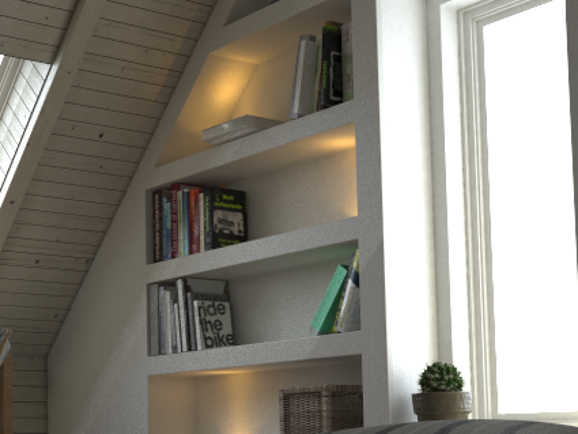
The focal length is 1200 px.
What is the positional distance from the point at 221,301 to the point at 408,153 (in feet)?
3.12

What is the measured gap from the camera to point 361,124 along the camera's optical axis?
11.2 feet

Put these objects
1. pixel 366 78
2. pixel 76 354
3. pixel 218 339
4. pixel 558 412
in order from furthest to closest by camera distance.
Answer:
pixel 76 354 → pixel 218 339 → pixel 366 78 → pixel 558 412

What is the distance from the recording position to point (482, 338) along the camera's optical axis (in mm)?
3388

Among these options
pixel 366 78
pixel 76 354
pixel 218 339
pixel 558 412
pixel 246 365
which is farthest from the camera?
pixel 76 354

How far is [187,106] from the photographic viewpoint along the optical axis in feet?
13.4

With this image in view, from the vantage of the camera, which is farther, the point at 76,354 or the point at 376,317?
the point at 76,354

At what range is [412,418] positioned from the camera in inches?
129

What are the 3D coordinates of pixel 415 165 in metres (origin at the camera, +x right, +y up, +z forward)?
(0.35, 0.14, 3.44)

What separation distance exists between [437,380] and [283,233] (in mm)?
713

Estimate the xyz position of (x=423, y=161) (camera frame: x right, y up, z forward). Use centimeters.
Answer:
(37, 15, 347)

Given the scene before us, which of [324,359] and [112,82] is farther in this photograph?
[112,82]

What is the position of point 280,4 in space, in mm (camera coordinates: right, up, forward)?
(-30, 638, 3745)

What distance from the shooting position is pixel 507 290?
3.44 meters

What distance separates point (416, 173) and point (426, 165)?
0.05m

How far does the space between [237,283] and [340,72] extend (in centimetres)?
89

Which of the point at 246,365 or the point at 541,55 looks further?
the point at 246,365

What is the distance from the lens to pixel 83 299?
14.6 feet

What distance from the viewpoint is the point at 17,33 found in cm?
367

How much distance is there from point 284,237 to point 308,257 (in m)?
0.12

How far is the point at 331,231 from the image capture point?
347 centimetres

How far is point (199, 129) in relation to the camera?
4.18 meters

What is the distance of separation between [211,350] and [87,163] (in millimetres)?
812
